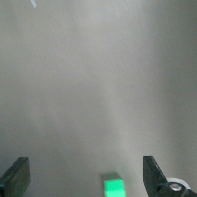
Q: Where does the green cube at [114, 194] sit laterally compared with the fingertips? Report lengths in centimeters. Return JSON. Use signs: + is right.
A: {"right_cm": 3.9}
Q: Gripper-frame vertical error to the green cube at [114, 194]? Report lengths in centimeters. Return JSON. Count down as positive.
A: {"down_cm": 14.4}
